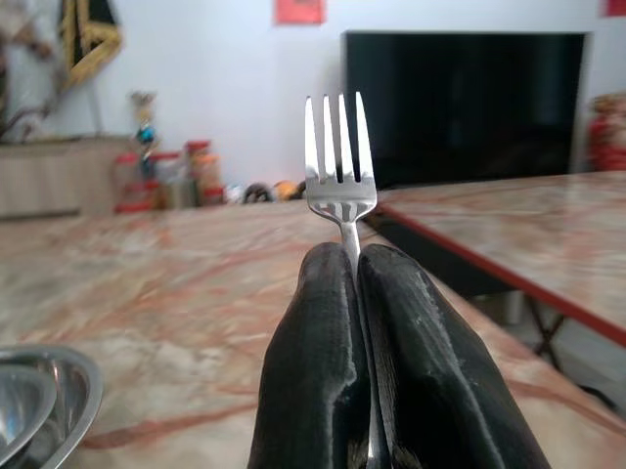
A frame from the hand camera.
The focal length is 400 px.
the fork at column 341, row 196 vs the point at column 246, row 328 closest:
The fork at column 341, row 196
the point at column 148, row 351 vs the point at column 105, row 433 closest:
The point at column 105, row 433
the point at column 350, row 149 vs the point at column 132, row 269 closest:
The point at column 350, row 149
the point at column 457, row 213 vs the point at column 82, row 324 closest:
The point at column 82, row 324
